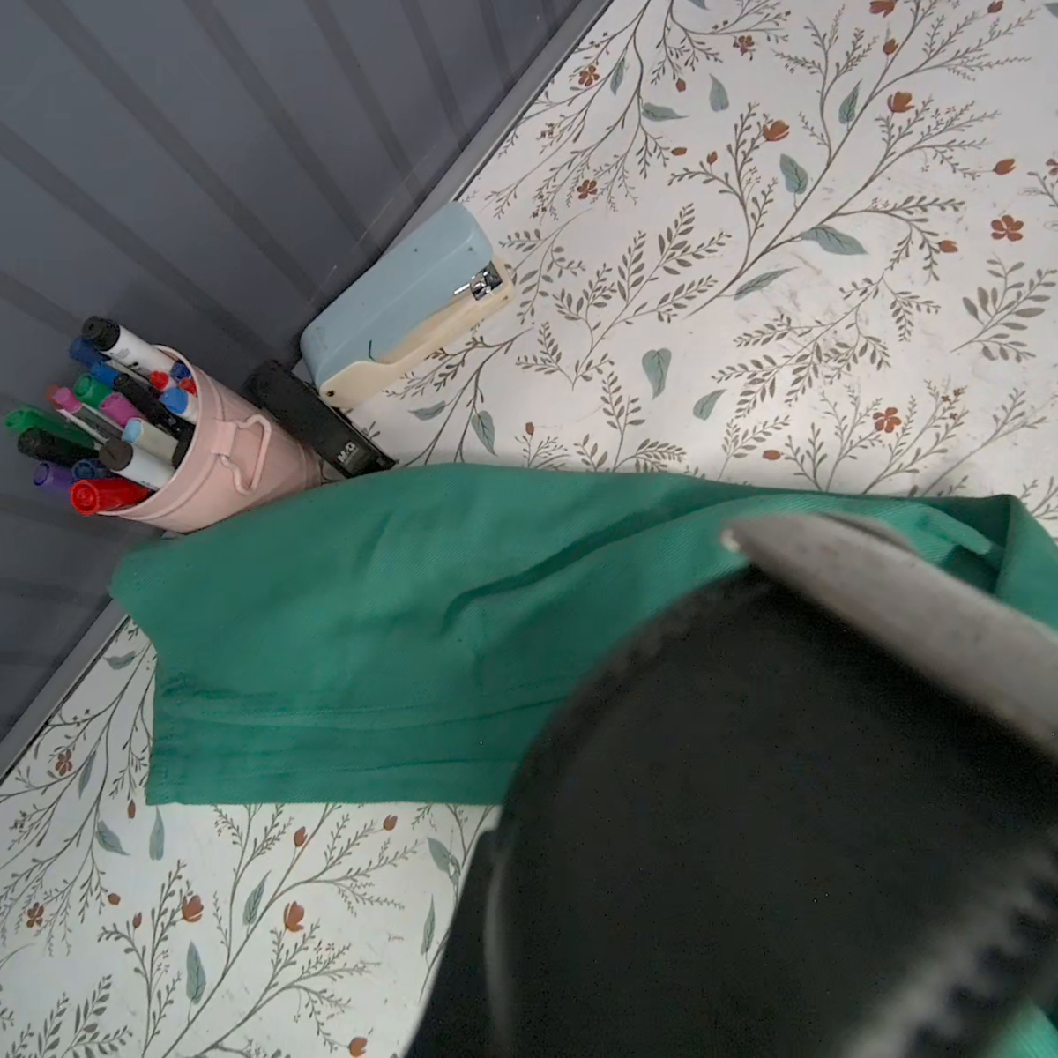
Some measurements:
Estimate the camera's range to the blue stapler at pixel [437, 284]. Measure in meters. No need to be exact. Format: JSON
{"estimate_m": 0.38}
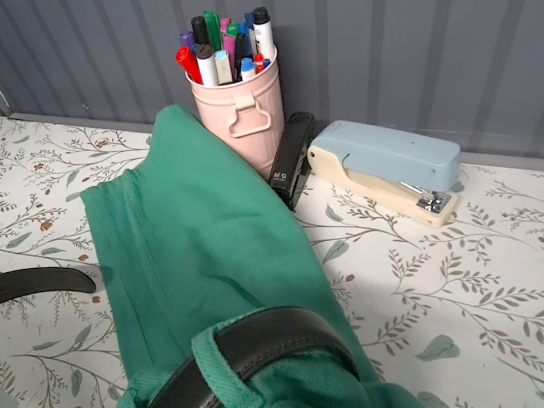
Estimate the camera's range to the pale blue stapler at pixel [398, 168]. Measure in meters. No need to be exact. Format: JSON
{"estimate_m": 0.35}
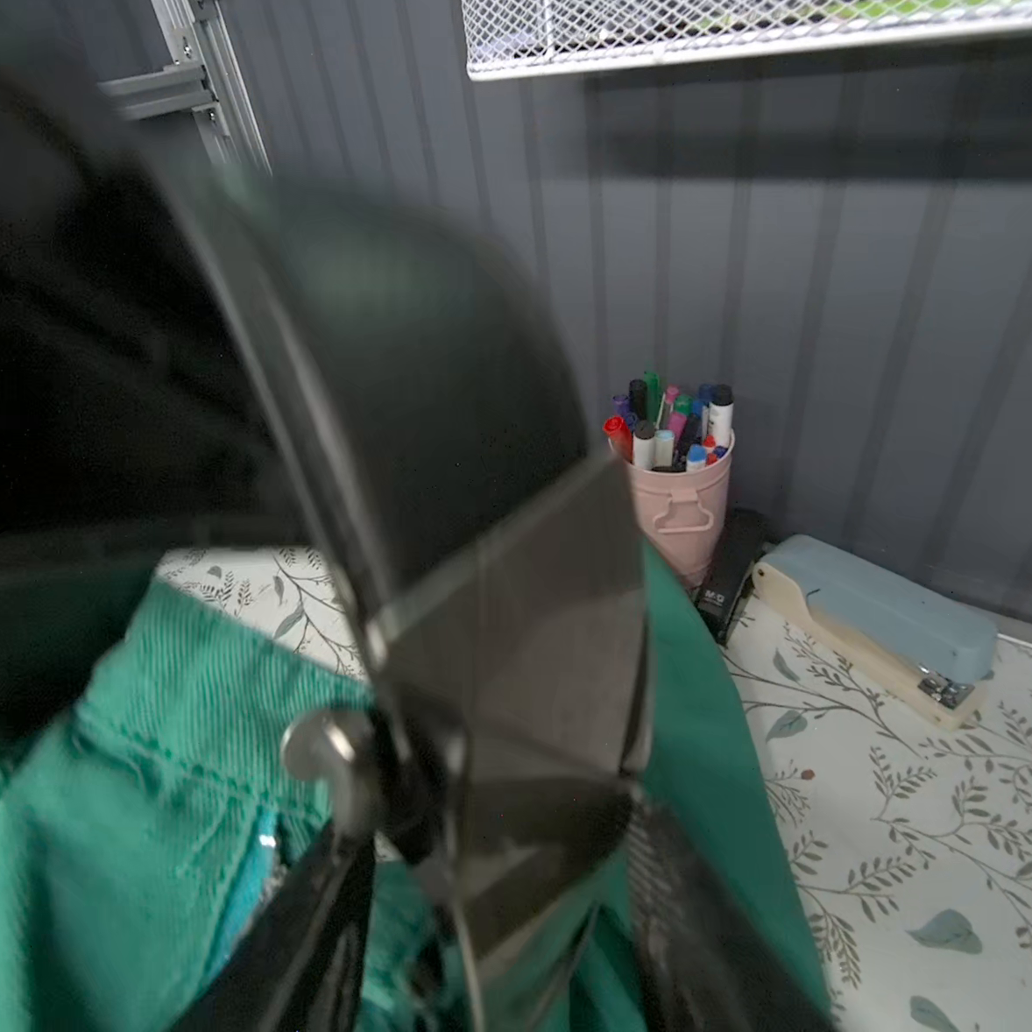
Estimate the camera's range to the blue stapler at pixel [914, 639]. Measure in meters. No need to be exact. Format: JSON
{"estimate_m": 0.37}
